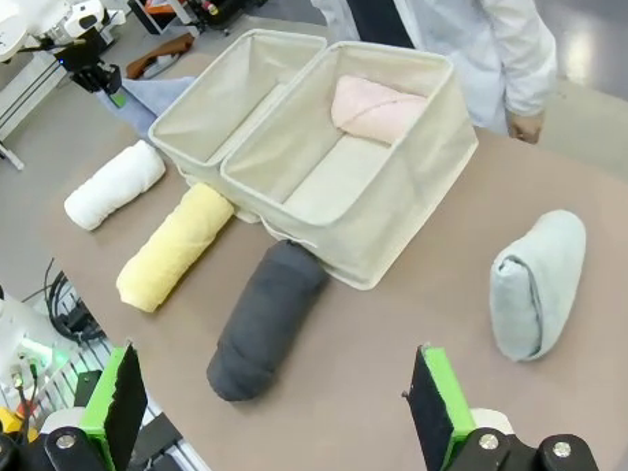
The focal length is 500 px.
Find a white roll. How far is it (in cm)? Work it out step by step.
Location: (132, 173)
Endpoints: (100, 169), (126, 202)
Span in pixels = √((126 - 100)² + (202 - 169)²) = 42 px
True span ≈ 8.3 cm
Depth = focal length × true span / span in pixels = 500 × 8.3 / 42 = 98.8 cm
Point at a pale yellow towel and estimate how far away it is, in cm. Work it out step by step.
Location: (177, 244)
Endpoints: (153, 233), (190, 263)
Span in pixels = √((190 - 153)² + (263 - 233)²) = 48 px
True span ≈ 7.3 cm
Depth = focal length × true span / span in pixels = 500 × 7.3 / 48 = 76.0 cm
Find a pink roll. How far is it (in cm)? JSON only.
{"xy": [368, 108], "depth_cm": 69.5}
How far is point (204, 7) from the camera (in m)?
3.135
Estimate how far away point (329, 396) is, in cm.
55.3
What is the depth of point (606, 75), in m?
1.579
